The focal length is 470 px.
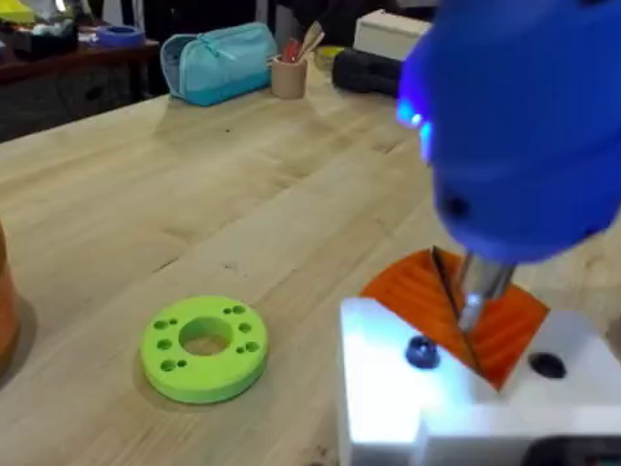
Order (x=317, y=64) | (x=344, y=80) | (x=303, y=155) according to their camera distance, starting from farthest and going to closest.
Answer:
1. (x=317, y=64)
2. (x=344, y=80)
3. (x=303, y=155)

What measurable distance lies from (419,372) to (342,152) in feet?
1.92

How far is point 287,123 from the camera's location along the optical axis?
716 mm

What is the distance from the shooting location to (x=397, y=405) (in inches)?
3.23

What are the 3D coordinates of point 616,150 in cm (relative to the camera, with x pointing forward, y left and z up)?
(9.1, -6.0, 1.6)

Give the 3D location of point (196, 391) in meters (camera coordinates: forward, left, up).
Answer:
(0.302, 0.073, -0.101)

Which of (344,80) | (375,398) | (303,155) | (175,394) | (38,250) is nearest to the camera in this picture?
(375,398)

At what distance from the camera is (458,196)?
0.356 ft

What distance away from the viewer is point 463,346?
0.10 meters

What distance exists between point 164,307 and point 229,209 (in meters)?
0.16

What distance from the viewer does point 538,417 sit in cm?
7.0

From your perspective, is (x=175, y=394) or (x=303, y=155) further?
(x=303, y=155)

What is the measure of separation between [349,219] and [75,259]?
27.1 centimetres

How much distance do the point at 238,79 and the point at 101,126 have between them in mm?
229

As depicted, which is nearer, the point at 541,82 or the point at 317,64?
the point at 541,82

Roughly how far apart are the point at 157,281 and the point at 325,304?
14.5 cm

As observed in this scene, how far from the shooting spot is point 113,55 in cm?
122.1

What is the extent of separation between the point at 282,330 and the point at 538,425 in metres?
0.31

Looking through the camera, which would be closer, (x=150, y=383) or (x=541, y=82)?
(x=541, y=82)

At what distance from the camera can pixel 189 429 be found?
0.975 ft

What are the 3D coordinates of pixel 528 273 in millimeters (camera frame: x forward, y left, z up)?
(466, -218, -41)

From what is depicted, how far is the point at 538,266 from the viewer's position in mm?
479

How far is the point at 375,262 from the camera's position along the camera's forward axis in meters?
0.46
